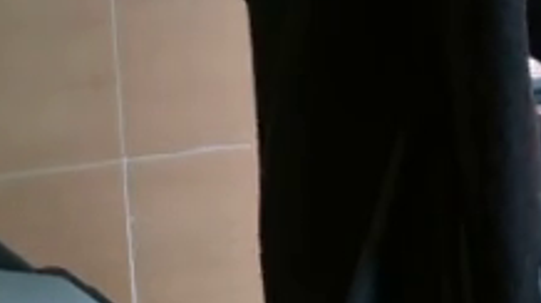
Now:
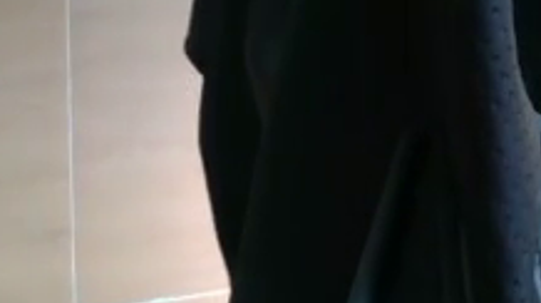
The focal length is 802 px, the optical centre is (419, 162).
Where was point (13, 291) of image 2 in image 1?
[64, 137]
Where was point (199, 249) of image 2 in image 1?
[244, 100]
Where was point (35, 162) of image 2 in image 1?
[78, 7]
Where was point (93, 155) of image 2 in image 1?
[135, 0]
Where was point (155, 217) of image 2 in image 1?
[199, 66]
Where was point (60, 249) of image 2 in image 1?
[107, 96]
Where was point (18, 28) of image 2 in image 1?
out of view
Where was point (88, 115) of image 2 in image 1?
out of view
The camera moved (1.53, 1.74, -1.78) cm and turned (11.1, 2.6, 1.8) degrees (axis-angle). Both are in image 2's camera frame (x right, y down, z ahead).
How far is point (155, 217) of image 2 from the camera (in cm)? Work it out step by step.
Match in image 1: (199, 66)
Lens distortion: small
With the camera's turn undone = (199, 66) rotated by (-11.1, -2.6, -1.8) degrees = (160, 229)
Shift in y = 229 - 217 = 12 px
Pixels from centre = 229 - 162 = 67 px
Depth = (focal length * move down - pixels from centre * move ahead) / shift = (802 * 1.74 - 67 * (-1.78)) / 12 = (1395.48 - (-119.26)) / 12 = 1514.74 / 12 = 126.2 cm
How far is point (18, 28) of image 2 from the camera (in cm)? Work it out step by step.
Match in image 1: out of view, so can't triangulate
Depth ~ 148.8 cm
